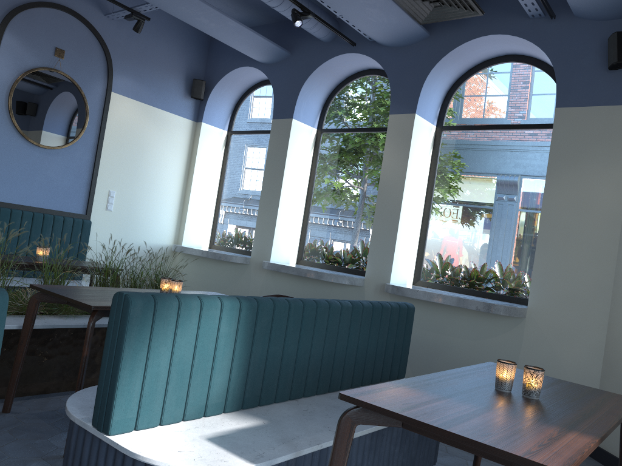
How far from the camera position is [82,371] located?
271cm

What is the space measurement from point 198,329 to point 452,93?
14.2ft

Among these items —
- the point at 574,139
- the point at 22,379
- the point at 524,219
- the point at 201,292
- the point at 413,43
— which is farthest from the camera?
the point at 413,43

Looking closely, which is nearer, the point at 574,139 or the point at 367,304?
the point at 367,304

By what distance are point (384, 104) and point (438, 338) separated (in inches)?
107

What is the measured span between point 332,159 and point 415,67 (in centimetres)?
156

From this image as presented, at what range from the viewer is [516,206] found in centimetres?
507

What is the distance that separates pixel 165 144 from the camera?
275 inches

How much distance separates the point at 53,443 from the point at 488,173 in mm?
4285

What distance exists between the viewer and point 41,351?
347 centimetres

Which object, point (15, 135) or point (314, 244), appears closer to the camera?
point (15, 135)

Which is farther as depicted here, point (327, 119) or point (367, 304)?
point (327, 119)

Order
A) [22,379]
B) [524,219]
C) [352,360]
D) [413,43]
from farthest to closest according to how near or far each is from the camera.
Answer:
[413,43], [524,219], [22,379], [352,360]

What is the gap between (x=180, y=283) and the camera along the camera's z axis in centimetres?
348

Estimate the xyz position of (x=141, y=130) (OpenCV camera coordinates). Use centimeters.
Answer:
(-210, -128, 668)

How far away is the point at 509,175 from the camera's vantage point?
5.14 metres

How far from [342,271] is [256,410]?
3797 millimetres

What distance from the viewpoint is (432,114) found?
5.54 meters

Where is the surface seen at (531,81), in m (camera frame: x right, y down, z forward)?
(2.10, -1.44, 5.12)

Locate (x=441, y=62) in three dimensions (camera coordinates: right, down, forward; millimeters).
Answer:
(1267, -1656, 5216)

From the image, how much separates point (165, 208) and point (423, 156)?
3.47 metres

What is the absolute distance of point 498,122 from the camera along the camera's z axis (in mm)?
5274

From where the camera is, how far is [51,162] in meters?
5.86
